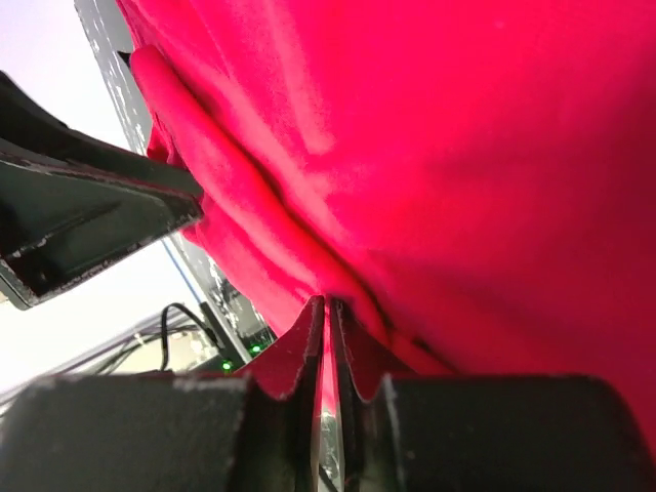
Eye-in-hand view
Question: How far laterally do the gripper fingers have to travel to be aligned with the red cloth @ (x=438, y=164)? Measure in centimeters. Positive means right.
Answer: 2.1

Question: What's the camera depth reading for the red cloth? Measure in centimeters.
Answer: 7.4

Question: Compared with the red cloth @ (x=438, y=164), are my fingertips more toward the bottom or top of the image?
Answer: bottom

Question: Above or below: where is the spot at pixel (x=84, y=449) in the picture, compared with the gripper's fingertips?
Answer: below

